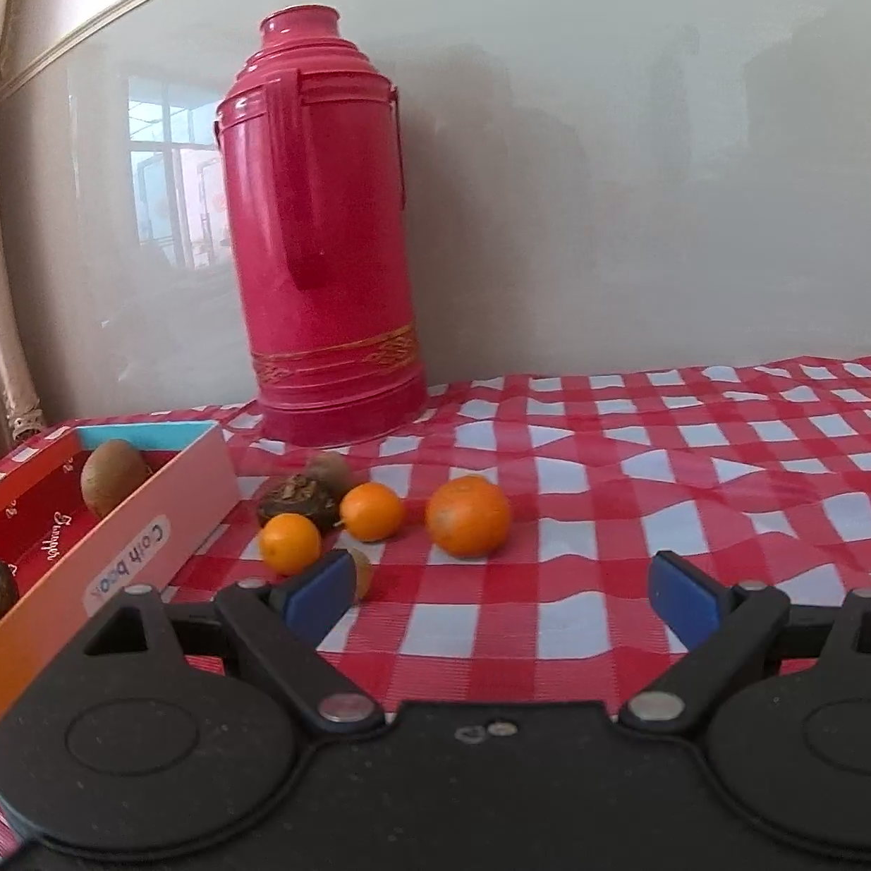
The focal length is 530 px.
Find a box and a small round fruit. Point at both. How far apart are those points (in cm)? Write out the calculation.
Box: at (157, 538), depth ≈ 23.3 cm
Small round fruit: at (467, 513), depth ≈ 24.4 cm
Gap across the image ≈ 16.9 cm
Depth gap = 24.4 - 23.3 = 1.1 cm
Distance = sqrt(gap across the image^2 + depth gap^2) = sqrt(16.9^2 + 1.1^2) = 16.9 cm
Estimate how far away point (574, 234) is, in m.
0.47
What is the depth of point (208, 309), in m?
0.51
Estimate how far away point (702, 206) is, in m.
0.45
